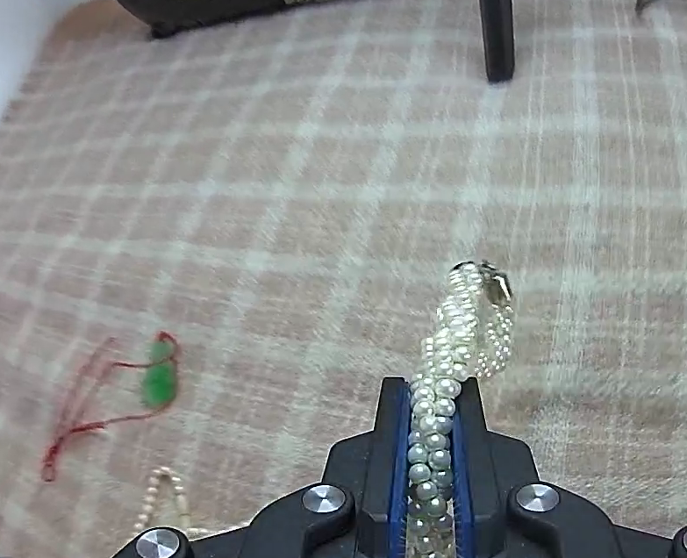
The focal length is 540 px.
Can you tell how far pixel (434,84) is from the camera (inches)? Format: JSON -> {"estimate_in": 10.7}
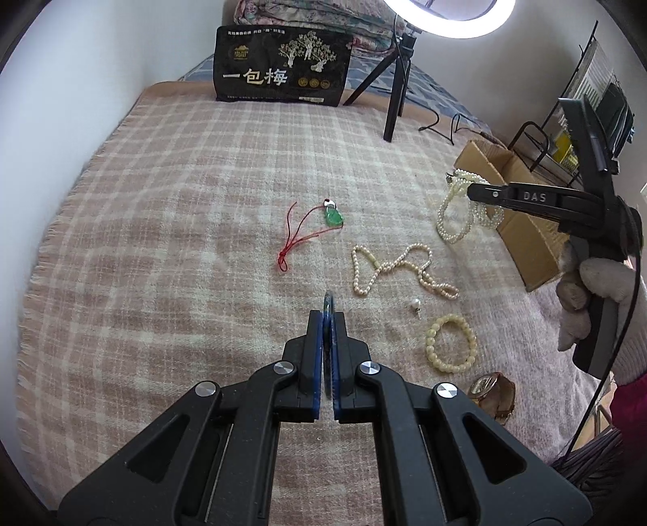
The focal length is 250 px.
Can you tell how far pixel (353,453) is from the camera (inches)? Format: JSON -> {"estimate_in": 5.6}
